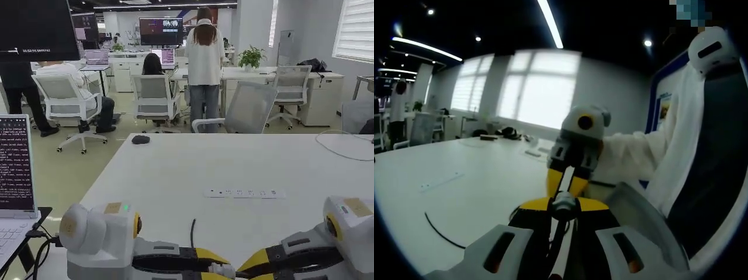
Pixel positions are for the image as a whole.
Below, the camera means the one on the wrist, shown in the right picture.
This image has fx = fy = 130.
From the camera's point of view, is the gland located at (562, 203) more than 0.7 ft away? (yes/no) No.
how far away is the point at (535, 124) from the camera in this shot 8.2 ft.
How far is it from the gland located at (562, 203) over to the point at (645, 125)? 8.8 ft.
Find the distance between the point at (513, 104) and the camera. 8.3 ft.
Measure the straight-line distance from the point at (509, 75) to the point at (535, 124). 4.4 ft.
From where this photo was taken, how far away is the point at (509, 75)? 8.1 ft.
